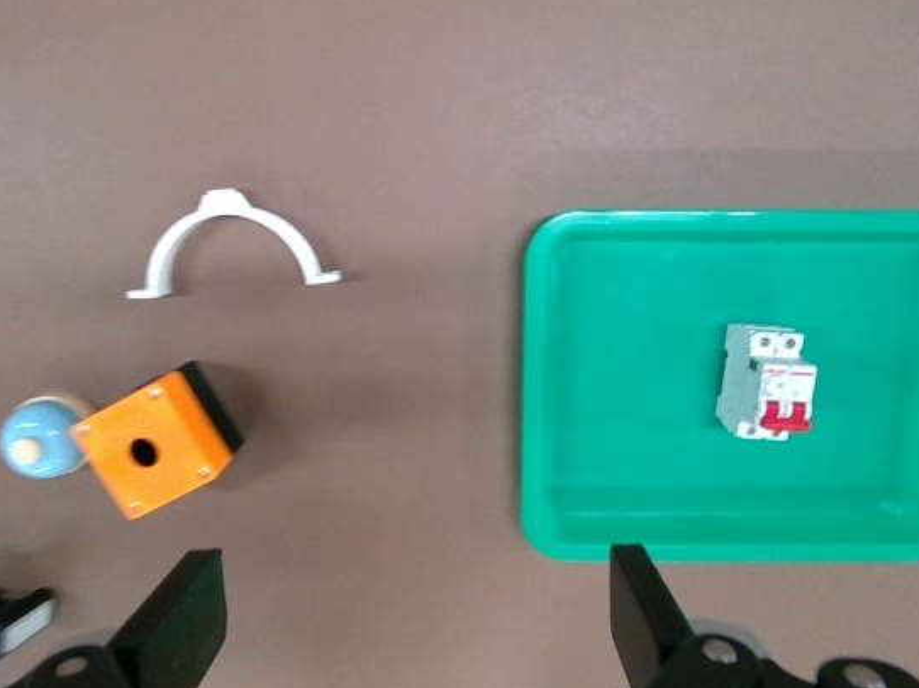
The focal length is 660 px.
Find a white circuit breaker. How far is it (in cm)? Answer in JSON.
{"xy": [767, 392], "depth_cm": 42.7}
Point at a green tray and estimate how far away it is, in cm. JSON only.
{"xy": [634, 295], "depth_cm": 48.1}
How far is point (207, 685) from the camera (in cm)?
55.8
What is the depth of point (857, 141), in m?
0.46
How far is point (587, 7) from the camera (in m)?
0.44
